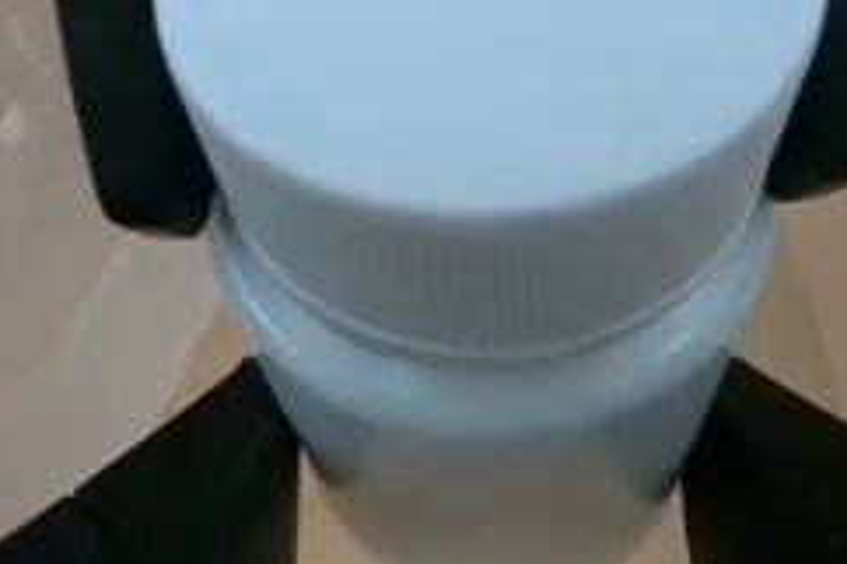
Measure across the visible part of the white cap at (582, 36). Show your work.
Physical span ≈ 3.5 cm
Edge pixels: (162, 36), (813, 36)
Span in pixels = 813 − 162 = 651 px
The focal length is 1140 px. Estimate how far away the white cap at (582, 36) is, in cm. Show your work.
Distance from the camera = focal length × physical span / span in pixels = 1140 × 3.5 / 651 = 6.1 cm
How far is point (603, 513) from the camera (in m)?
0.087
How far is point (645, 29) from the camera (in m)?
0.059
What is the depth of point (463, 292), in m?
0.061
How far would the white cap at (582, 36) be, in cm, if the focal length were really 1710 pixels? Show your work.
Distance from the camera = focal length × physical span / span in pixels = 1710 × 3.5 / 651 = 9.2 cm
